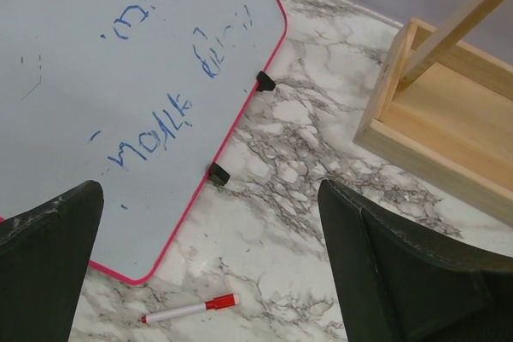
How far should the end effector advance along its axis to be level with the red-capped marker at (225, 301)? A rough figure will do. Tell me briefly.
5 centimetres ahead.
